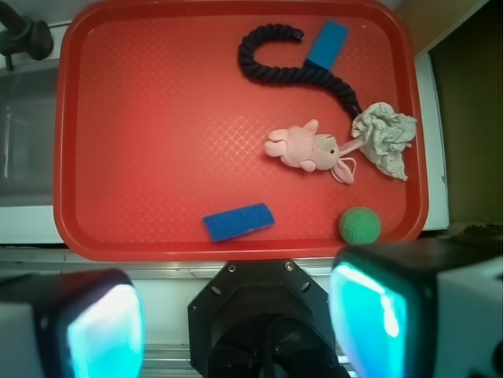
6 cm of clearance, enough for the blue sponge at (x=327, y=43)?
yes
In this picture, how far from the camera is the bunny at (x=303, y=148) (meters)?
About 0.262 m from the camera.
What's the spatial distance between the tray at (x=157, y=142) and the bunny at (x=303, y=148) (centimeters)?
It comes to 15.7 cm.
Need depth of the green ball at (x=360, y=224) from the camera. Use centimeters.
It's about 25.1 cm away.
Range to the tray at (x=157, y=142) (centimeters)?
The tray at (x=157, y=142) sits about 28.5 cm away.
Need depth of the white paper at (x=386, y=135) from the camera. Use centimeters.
That's 26.5 cm.
